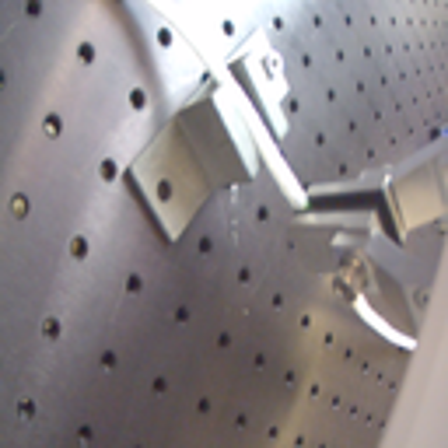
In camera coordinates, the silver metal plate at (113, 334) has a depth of 0.139 m.
